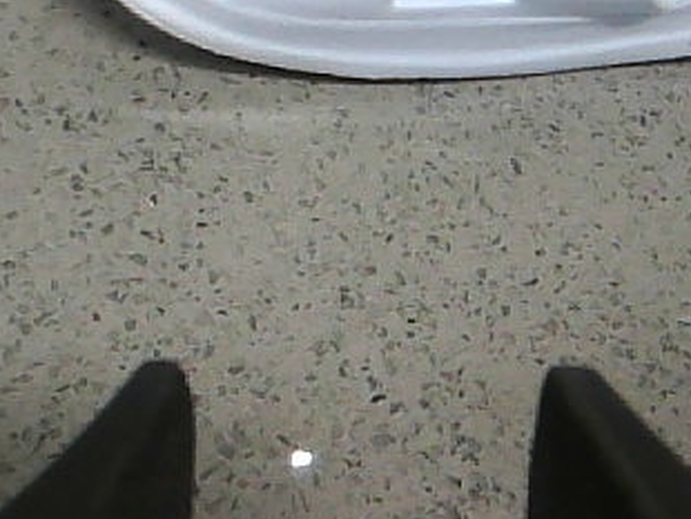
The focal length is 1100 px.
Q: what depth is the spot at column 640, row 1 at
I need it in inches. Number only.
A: 10.2
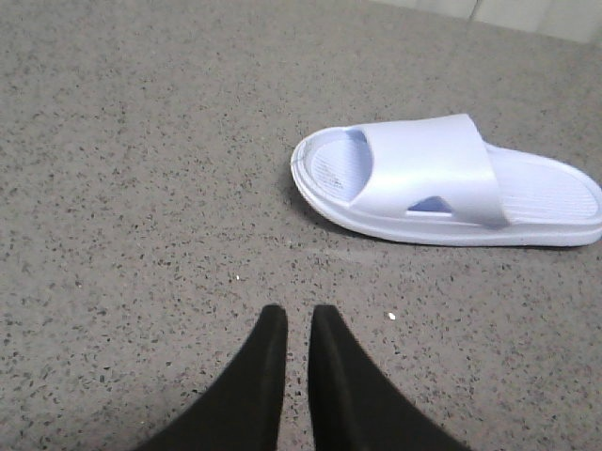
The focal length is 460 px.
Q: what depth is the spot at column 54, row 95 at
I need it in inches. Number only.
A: 13.4
